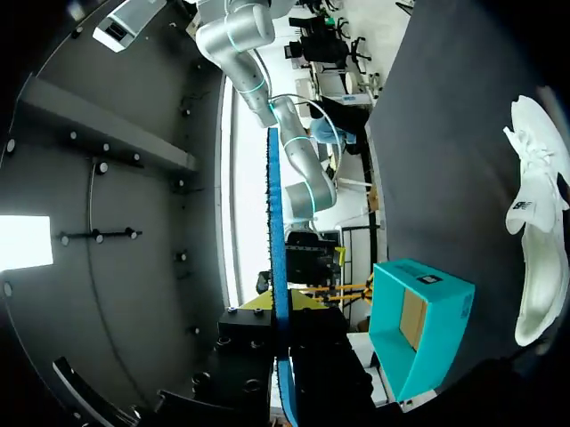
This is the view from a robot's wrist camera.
Check whether the distance from the camera to the insole at 278,268 is below 0.034 m. Return JSON.
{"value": false}
distance from camera to the spot at 367,215 in meters? Return JSON.
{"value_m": 2.95}
Give an estimate of the distance between the spot at 244,203 and the spot at 147,197. Answer in meters. Return JSON.
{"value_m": 1.68}
